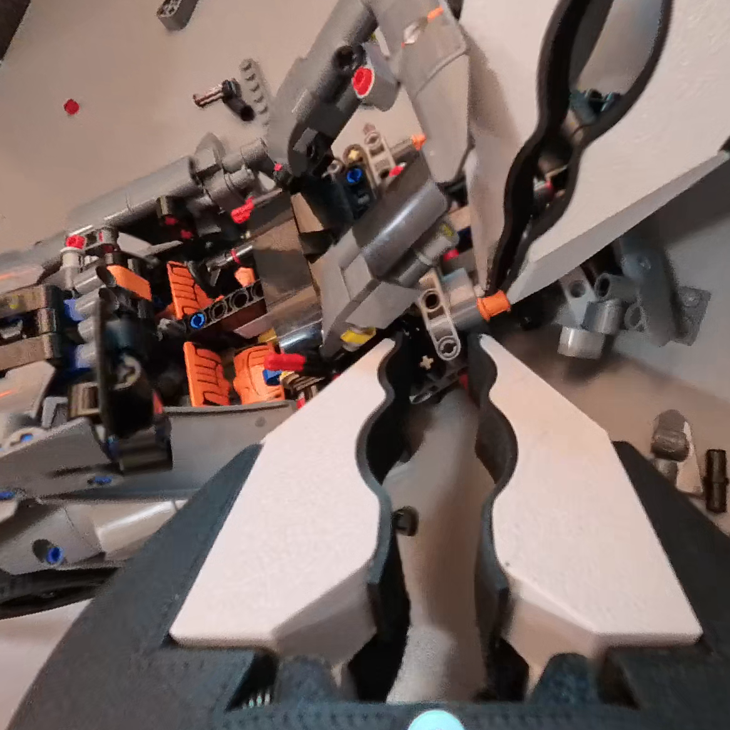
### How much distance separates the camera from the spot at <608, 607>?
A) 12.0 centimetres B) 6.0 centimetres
B) 6.0 centimetres

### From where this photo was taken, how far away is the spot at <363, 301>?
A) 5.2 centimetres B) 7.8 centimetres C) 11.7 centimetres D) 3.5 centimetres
C) 11.7 centimetres

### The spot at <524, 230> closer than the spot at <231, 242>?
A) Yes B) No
A) Yes

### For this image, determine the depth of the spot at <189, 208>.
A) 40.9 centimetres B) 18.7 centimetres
B) 18.7 centimetres

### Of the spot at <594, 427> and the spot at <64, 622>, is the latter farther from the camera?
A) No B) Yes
B) Yes

